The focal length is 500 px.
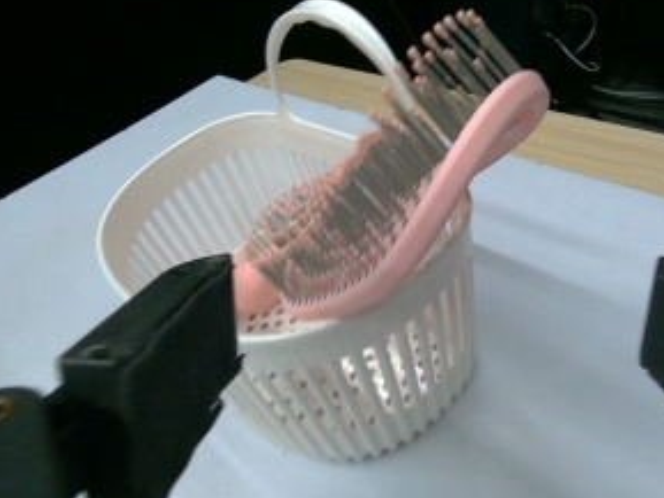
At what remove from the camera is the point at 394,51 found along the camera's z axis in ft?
4.474

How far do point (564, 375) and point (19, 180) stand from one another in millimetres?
1063

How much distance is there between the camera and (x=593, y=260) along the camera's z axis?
0.849 feet

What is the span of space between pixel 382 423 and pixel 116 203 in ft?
0.479

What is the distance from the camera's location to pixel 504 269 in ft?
0.892

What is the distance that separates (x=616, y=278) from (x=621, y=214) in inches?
2.00

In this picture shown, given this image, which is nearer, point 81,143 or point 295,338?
point 295,338

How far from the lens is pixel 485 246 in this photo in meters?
0.288

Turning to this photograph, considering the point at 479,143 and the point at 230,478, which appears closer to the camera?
the point at 479,143

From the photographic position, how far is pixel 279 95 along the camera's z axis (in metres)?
0.242

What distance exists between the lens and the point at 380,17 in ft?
4.305

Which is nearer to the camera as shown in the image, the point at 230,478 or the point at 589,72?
the point at 230,478

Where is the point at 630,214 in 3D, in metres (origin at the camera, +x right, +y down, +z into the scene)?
(0.175, -0.020, 0.274)

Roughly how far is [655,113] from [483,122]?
1693 mm

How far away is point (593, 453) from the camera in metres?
0.193

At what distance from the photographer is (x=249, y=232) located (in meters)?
0.296

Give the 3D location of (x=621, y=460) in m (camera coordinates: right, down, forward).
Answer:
(0.116, 0.085, 0.188)

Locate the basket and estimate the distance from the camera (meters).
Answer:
[364, 388], 0.180 meters
